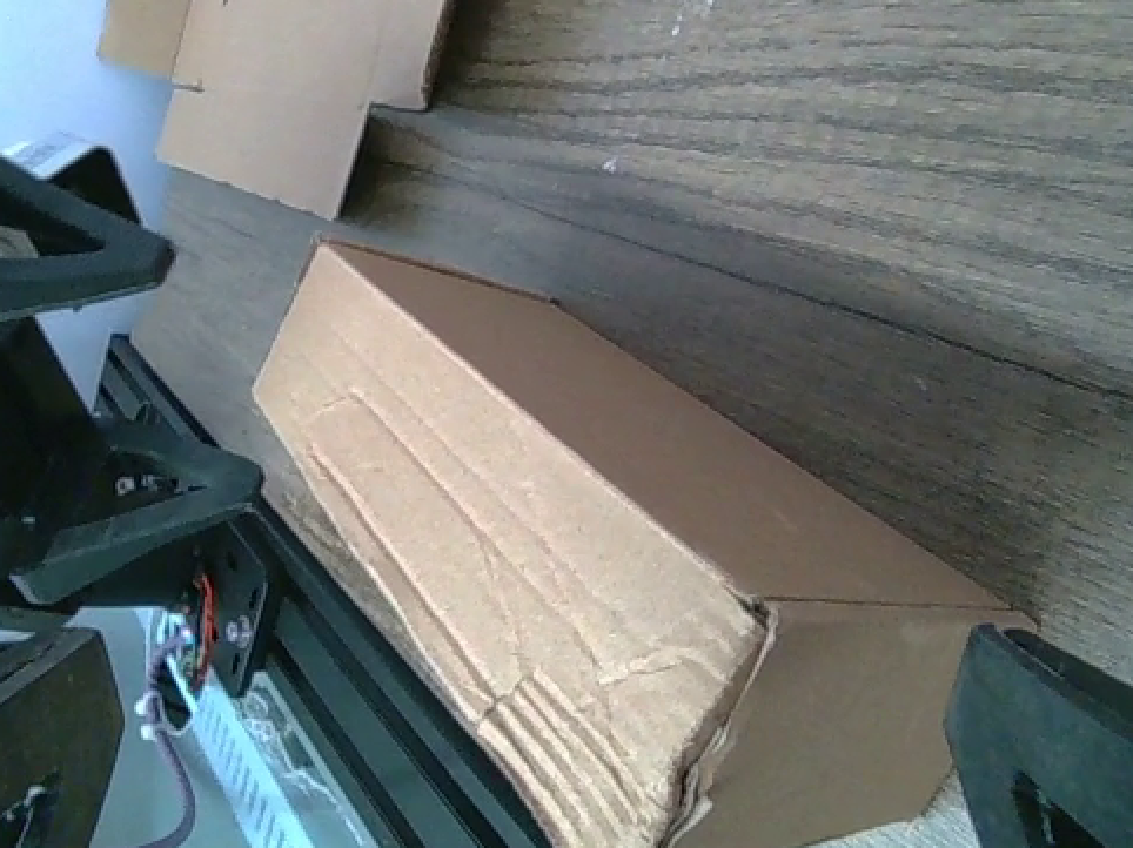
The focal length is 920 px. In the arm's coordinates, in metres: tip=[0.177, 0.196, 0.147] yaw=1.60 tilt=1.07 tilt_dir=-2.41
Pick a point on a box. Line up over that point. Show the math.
Box: at (699, 656)
Spot straight below the gripper: (1069, 659)
Offset right in the picture ~ -0.016 m
Offset up in the picture ~ 0.001 m
Picture right, in the arm's axes = (cos(yaw), sin(yaw)) = (cos(1.60), sin(1.60)) = (-0.029, 1.000)
Picture up, in the arm's axes = (-sin(yaw), cos(yaw)) = (-1.000, -0.029)
Move = offset right * picture right + offset up * picture up = -0.016 * (-0.029, 1.000) + 0.001 * (-1.000, -0.029) = (-0.001, -0.016) m
New position = tip + move = (0.177, 0.196) + (-0.001, -0.016) = (0.176, 0.180) m
Length of the move = sqrt((-0.001)**2 + (-0.016)**2) = 0.016 m
Lined up before the move (within 0.02 m)? 0.016 < 0.02, so yes
